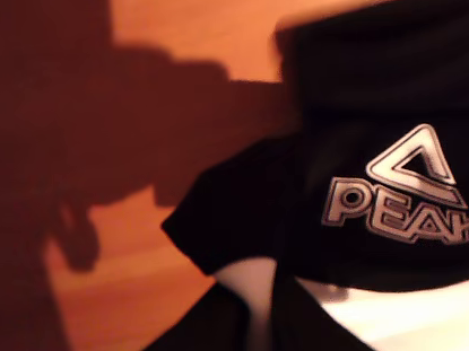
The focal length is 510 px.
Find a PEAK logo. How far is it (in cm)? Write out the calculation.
Location: (355, 196)
Endpoints: (417, 128), (417, 240)
Apparent span = 240 - 128 = 112 px
Real span ~ 3.9 cm
Distance = focal length * real span / apparent span = 510 * 3.9 / 112 = 17.8 cm
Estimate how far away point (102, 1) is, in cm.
18.8
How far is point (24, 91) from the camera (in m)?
0.21
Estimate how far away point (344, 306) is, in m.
0.15
